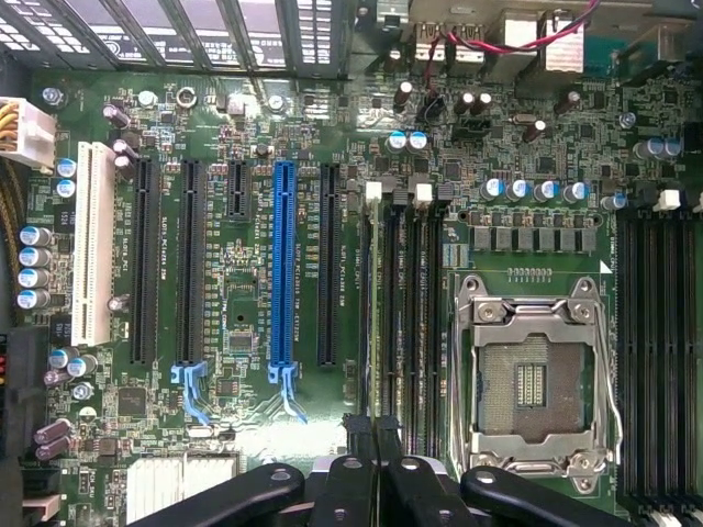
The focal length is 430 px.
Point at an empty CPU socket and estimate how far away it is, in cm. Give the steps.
Pixel: (533, 379)
Edges: (535, 475), (538, 297)
Span in the image = sqrt((538 - 535)**2 + (475 - 297)**2) = 178 px
Actual span ~ 8.2 cm
Distance = focal length * actual span / span in the image = 430 * 8.2 / 178 = 19.8 cm
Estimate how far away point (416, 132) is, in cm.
19.6
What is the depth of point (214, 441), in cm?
19.4
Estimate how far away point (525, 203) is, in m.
0.206
